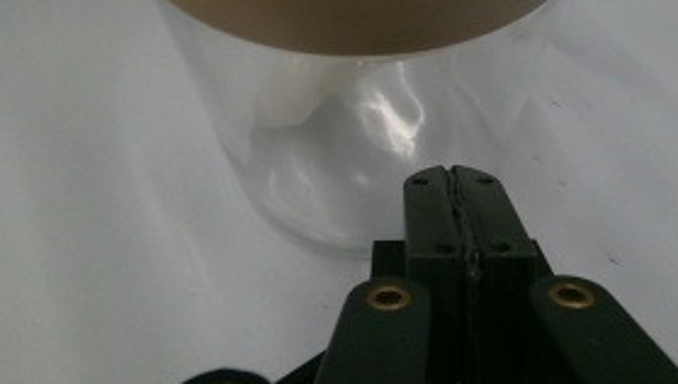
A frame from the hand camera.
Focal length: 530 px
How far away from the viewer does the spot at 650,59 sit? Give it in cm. 16.8 cm
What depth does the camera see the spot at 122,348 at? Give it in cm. 13.3 cm
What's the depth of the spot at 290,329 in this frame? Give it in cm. 13.3 cm
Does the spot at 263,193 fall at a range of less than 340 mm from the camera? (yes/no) yes
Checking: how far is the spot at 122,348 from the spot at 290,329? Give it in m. 0.039 m
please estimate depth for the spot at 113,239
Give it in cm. 14.7 cm
